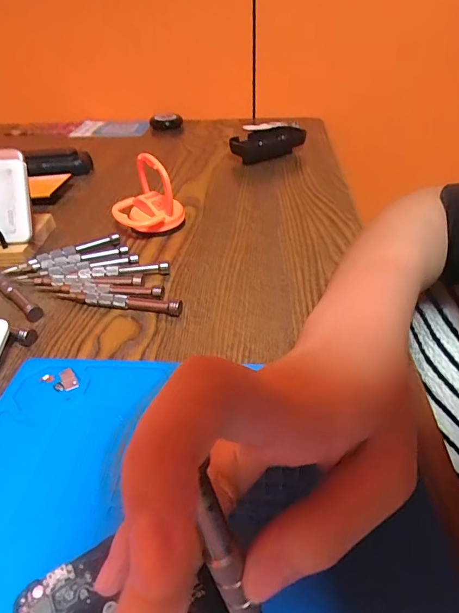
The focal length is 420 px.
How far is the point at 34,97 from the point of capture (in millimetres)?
1129

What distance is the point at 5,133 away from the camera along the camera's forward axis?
0.735m

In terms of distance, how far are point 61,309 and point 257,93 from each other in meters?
0.679

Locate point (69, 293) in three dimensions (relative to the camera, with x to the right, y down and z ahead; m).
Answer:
(-0.126, -0.010, 0.331)

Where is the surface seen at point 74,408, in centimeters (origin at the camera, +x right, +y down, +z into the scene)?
(-8.9, 5.8, 24.2)

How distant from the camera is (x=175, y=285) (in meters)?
0.342

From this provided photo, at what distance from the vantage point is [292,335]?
28.7cm

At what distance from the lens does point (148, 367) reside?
26.4cm

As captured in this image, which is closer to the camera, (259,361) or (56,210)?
(259,361)

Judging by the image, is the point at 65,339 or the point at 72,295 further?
the point at 72,295

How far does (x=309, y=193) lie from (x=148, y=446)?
448mm

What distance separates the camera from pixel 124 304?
316 millimetres

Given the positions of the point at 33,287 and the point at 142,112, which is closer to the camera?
the point at 33,287

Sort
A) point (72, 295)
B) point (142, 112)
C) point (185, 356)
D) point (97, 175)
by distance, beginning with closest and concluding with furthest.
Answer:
point (185, 356), point (72, 295), point (97, 175), point (142, 112)

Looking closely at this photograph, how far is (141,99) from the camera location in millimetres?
1011

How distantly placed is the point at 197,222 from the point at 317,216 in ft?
0.412

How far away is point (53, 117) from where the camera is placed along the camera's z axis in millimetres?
1187

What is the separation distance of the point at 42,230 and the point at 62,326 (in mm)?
149

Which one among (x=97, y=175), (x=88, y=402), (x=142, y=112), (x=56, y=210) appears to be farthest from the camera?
(x=142, y=112)

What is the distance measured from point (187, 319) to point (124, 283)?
0.218 ft

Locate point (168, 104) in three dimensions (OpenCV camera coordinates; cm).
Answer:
(-14.3, -47.0, 98.4)

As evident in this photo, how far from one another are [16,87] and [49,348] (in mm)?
1106

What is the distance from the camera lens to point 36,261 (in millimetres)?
366
